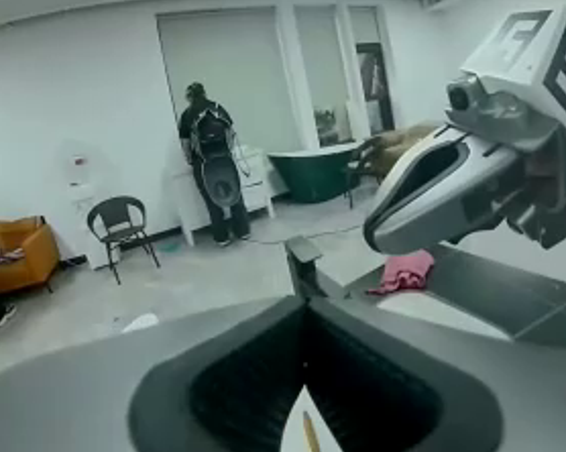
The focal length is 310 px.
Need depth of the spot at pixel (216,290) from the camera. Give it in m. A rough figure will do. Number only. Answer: 2.3
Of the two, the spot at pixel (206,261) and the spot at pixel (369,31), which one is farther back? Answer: spot at pixel (369,31)
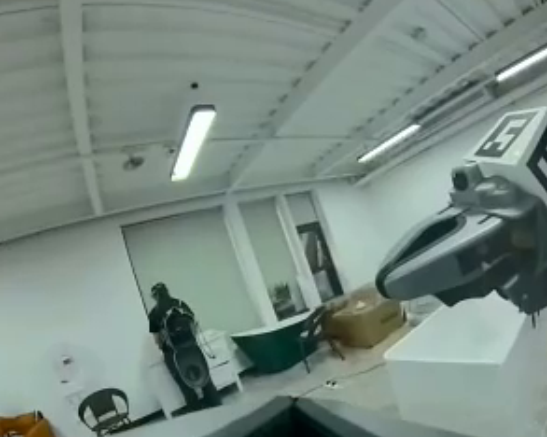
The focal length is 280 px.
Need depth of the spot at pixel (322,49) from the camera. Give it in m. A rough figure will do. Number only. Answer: 2.2
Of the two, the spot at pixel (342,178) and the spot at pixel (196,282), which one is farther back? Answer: spot at pixel (342,178)
